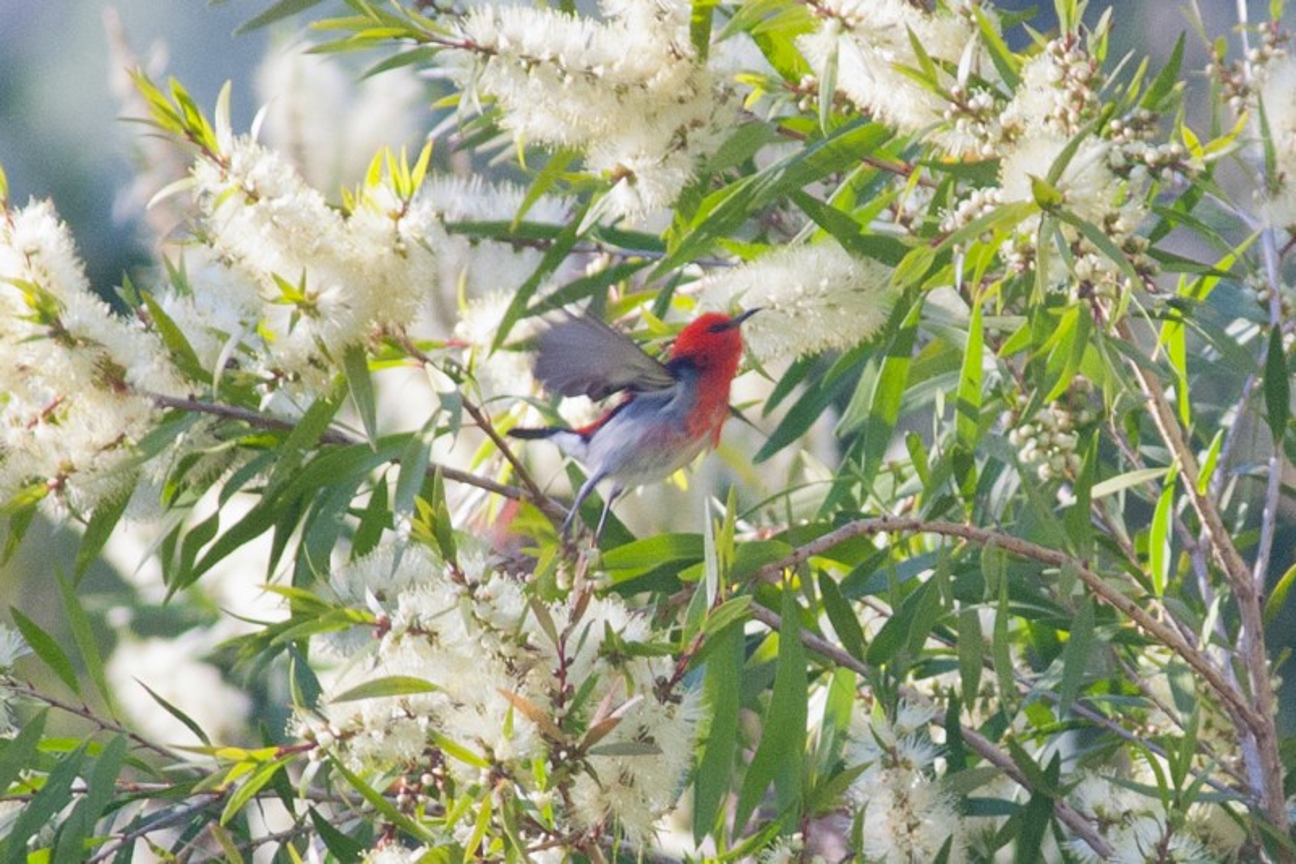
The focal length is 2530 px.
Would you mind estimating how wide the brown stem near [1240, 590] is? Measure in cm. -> I'd say 0.9cm.
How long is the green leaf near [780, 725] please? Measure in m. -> I'd say 0.079m.
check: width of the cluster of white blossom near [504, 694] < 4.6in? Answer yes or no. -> Yes.
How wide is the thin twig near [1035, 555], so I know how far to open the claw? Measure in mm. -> It measures about 5mm.
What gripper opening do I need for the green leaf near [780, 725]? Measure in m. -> Maybe 0.014m.
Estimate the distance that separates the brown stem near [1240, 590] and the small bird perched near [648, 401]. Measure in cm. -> My estimate is 22.6cm.
